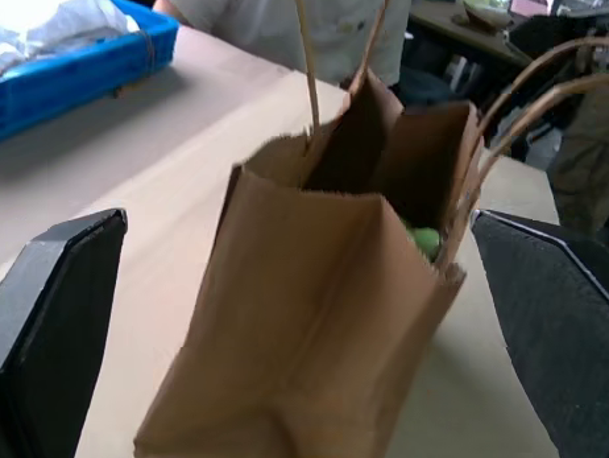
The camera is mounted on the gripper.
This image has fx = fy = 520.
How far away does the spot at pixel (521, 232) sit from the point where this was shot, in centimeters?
9.0cm.
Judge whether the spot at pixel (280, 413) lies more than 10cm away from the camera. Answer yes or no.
Yes.
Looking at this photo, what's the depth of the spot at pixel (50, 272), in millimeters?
69mm.
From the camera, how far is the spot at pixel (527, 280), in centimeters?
8.8cm.
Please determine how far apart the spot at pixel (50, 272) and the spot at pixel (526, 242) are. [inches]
2.9in.
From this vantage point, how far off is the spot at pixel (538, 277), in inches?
3.4in.
